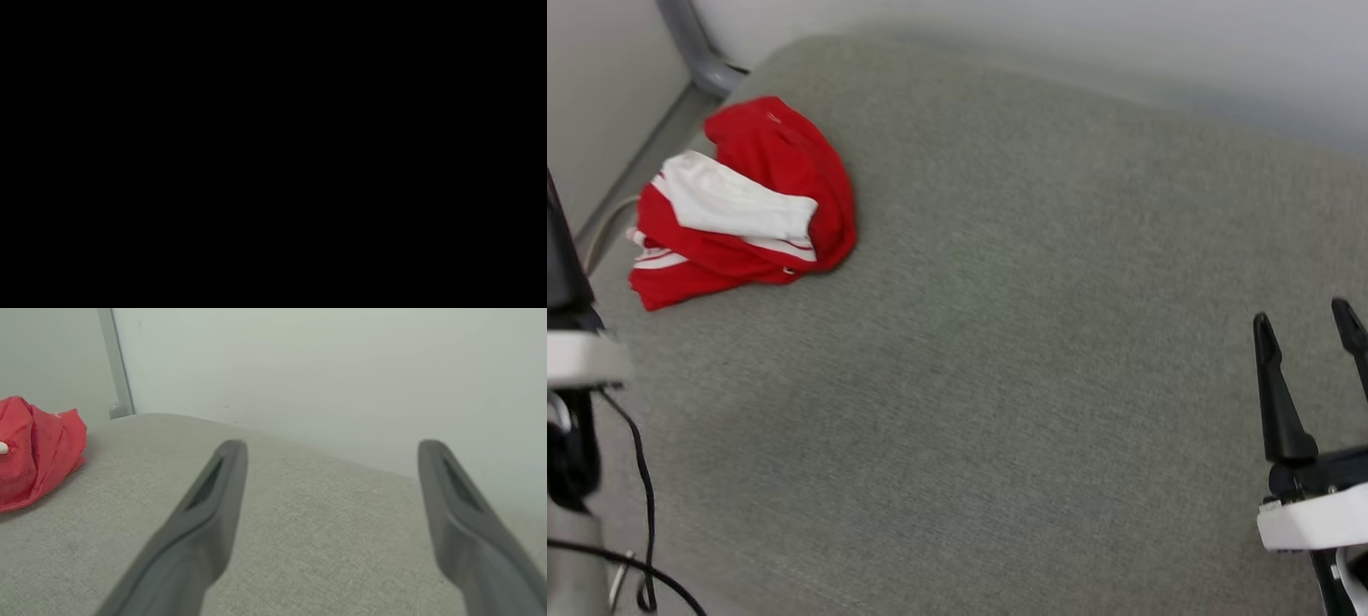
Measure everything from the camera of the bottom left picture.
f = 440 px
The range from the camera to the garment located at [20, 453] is 41.5 centimetres.
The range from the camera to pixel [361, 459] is 68.5 centimetres.
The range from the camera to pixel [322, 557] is 31.7 centimetres.
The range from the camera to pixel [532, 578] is 6.5 centimetres.
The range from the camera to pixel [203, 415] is 92.9 centimetres.
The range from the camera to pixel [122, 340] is 102.9 centimetres.
